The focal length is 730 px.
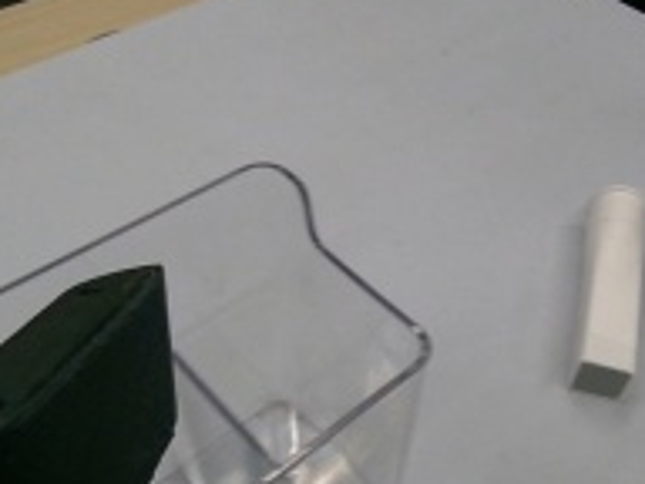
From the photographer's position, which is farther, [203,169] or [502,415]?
[203,169]

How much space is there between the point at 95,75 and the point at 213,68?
2.21 inches

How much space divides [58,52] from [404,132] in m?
0.206

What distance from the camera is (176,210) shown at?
168 mm

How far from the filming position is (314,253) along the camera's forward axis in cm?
18.0

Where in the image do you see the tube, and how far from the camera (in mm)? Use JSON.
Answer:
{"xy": [616, 290], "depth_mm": 256}

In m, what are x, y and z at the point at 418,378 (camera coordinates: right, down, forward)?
(0.021, 0.030, 0.157)

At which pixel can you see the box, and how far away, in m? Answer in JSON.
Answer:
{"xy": [250, 455], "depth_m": 0.153}

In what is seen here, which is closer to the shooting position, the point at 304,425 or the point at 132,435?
the point at 132,435

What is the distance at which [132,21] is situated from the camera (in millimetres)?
456

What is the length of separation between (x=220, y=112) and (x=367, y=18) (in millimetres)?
119

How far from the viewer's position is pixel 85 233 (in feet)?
0.997

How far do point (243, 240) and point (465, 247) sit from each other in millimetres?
138

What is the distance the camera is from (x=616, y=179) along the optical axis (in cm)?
33.2

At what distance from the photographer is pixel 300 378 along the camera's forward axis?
225 mm

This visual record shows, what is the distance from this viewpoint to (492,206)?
317 millimetres

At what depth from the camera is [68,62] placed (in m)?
0.385

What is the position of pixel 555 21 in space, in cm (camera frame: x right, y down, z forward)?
(14.0, -13.1, 43.3)

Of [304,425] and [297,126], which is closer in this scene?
[304,425]
